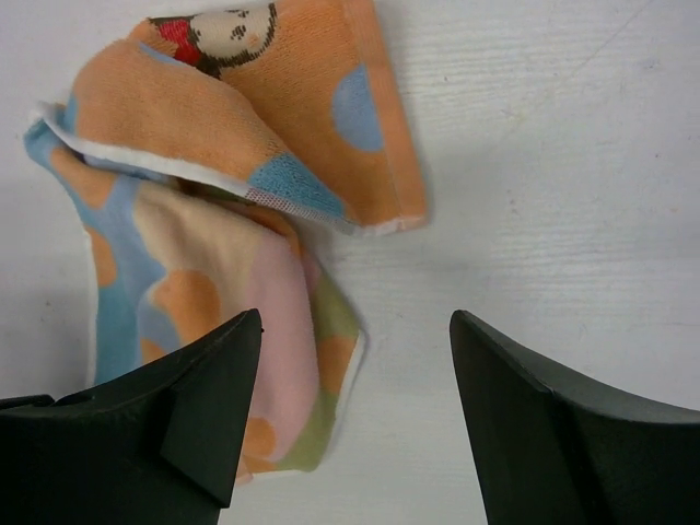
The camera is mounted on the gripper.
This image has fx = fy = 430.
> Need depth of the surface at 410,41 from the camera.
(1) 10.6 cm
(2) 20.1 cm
(2)
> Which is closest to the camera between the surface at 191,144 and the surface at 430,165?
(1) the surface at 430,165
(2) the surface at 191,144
(2)
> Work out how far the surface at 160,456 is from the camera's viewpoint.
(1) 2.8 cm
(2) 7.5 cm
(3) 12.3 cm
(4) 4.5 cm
(2)
